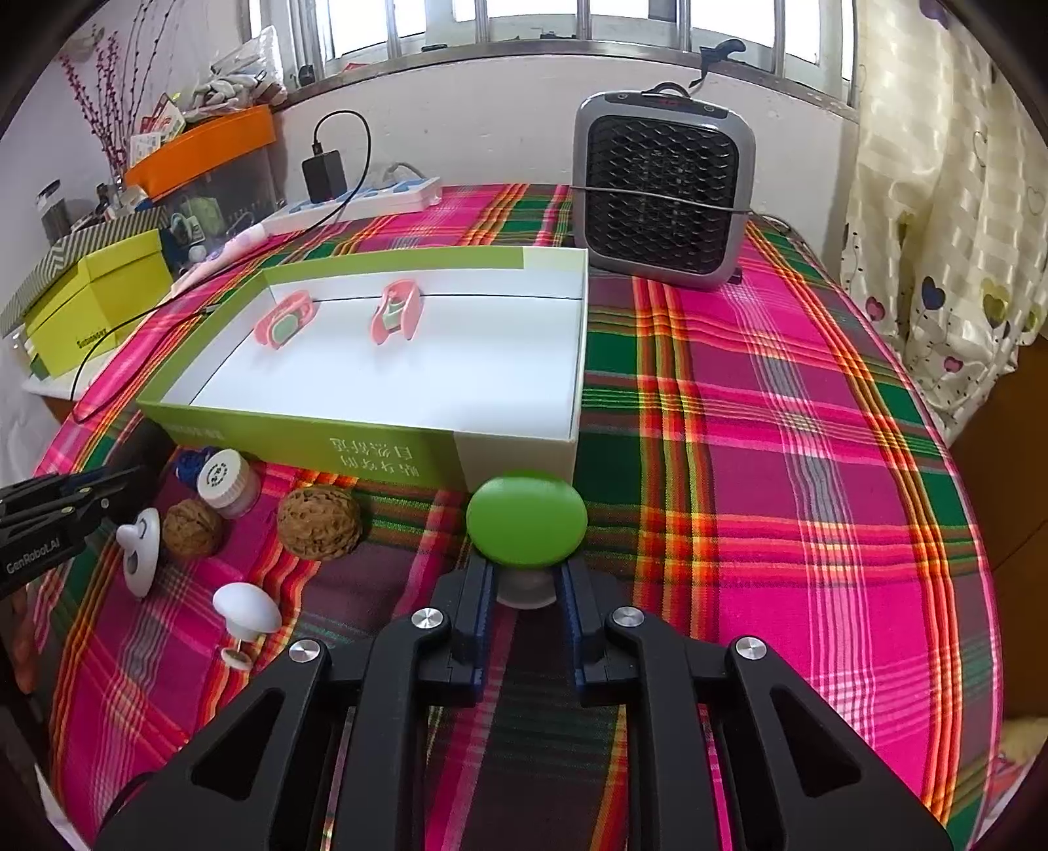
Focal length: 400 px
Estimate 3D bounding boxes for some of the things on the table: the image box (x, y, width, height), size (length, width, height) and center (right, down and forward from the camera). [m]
- white mushroom-shaped knob: [213, 583, 69, 59], [0.021, 0.017, 0.021], [-0.092, 0.064, 0.103] m
- walnut: [277, 485, 85, 75], [0.028, 0.020, 0.025], [-0.068, 0.036, 0.125] m

